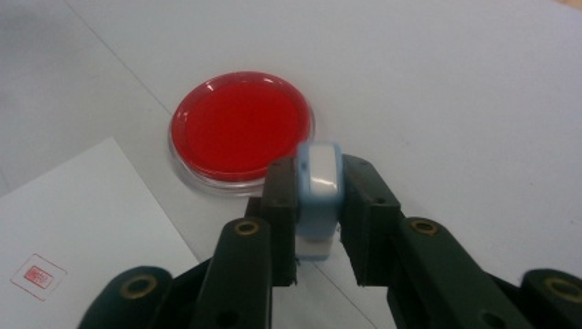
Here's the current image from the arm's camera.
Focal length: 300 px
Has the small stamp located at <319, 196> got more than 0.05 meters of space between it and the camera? Yes
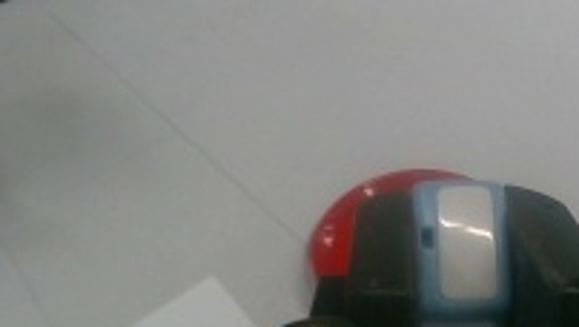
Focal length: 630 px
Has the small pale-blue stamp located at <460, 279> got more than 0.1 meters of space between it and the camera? No
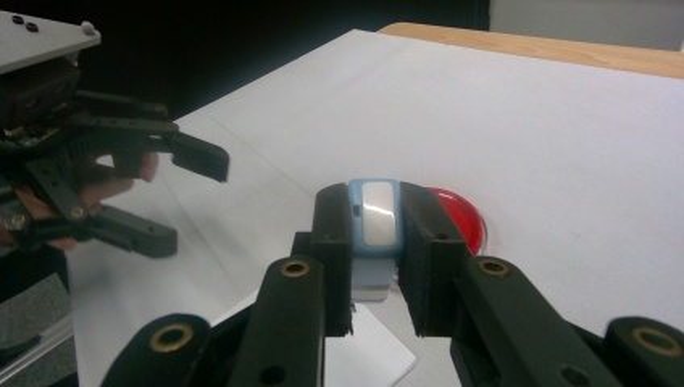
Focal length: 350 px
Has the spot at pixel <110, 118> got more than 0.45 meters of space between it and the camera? No
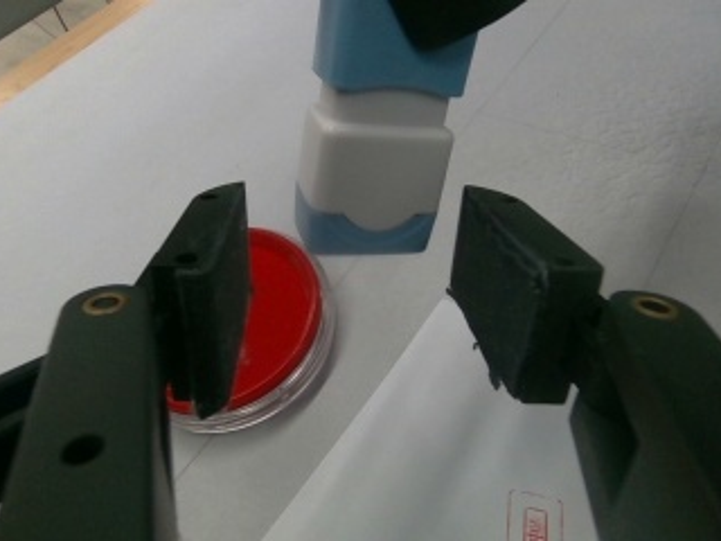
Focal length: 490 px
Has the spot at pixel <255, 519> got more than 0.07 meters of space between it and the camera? Yes
